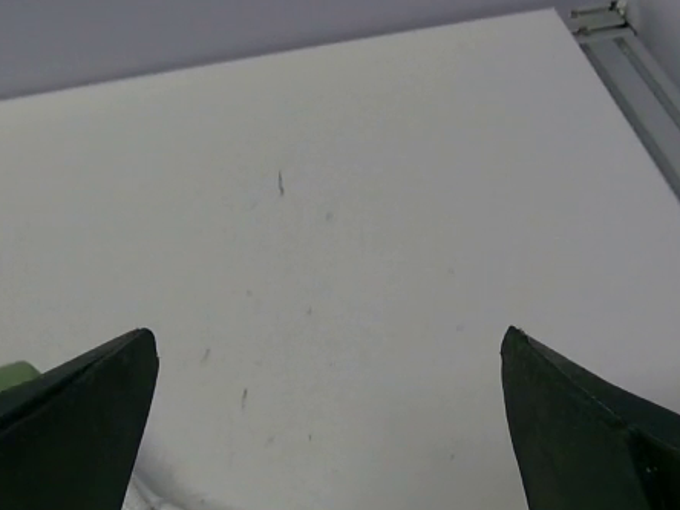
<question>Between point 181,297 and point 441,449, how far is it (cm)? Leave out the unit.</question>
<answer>18.1</answer>
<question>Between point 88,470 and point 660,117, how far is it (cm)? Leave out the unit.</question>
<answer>45.3</answer>
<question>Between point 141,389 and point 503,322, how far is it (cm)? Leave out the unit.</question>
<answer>23.2</answer>
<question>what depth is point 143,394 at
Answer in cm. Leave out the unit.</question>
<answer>14.2</answer>
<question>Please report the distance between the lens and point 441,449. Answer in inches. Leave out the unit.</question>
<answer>11.3</answer>
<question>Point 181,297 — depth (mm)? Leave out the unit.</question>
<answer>369</answer>
